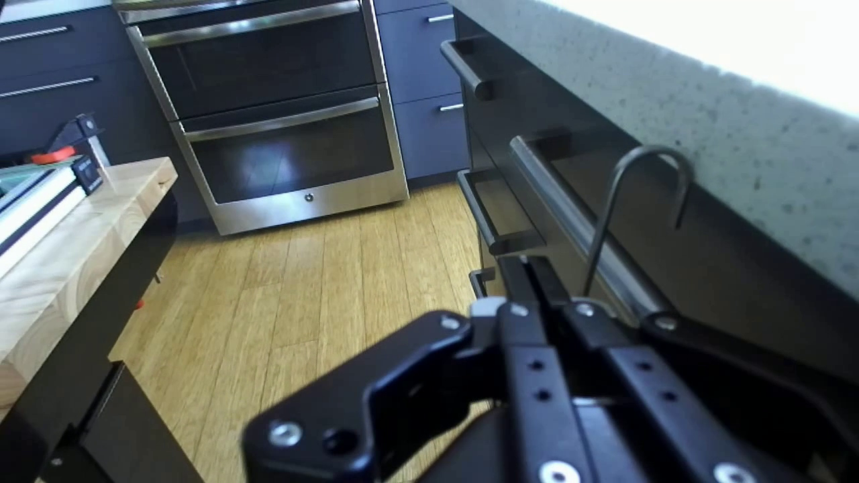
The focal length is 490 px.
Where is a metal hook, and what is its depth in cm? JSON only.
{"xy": [642, 151], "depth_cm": 16.3}
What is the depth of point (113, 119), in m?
1.586
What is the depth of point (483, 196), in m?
0.596
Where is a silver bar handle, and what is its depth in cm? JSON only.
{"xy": [329, 113], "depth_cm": 165.4}
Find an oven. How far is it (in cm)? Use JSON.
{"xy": [264, 68], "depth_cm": 155.3}
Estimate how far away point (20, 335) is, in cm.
35.6
